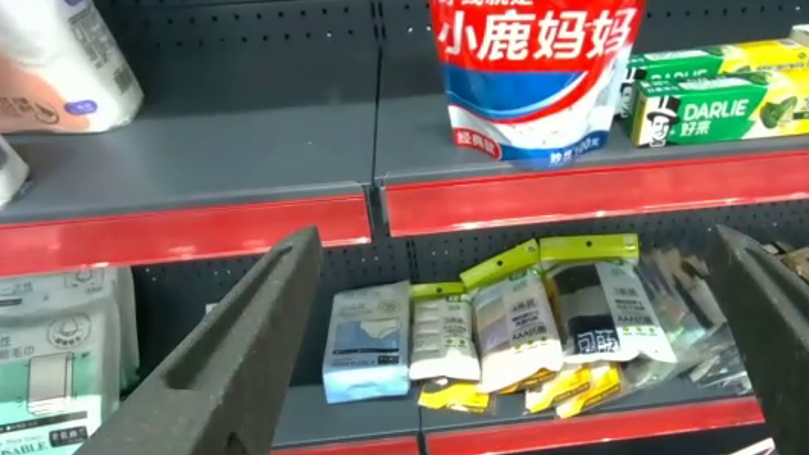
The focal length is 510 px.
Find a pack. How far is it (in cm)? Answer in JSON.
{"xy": [533, 40], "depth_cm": 32.4}
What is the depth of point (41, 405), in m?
0.66
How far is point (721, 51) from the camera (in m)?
0.43
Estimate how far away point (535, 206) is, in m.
0.38
